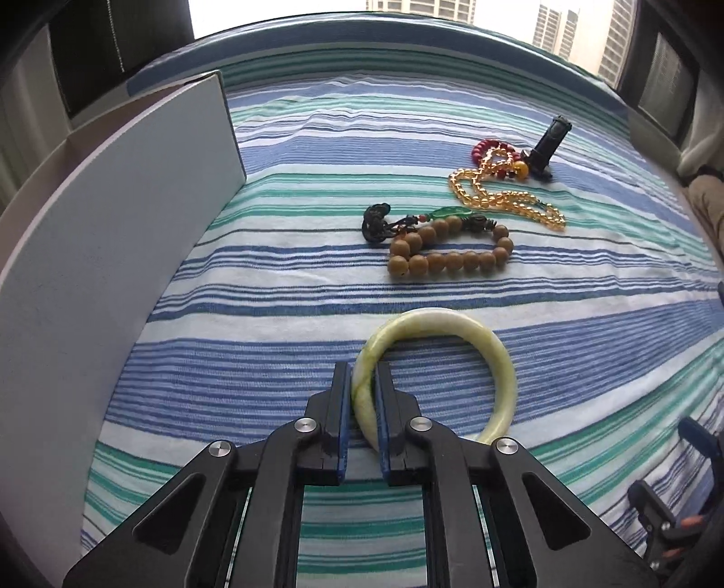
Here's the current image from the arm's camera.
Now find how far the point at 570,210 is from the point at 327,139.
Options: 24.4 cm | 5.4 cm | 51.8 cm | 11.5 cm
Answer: 24.4 cm
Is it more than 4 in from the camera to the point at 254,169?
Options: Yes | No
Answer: Yes
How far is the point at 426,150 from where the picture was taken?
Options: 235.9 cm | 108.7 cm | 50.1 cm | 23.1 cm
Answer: 23.1 cm
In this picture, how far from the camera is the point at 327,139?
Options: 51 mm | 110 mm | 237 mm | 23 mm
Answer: 237 mm
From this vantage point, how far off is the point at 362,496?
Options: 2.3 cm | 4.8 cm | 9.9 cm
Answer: 9.9 cm
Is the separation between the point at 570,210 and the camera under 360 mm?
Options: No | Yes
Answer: Yes
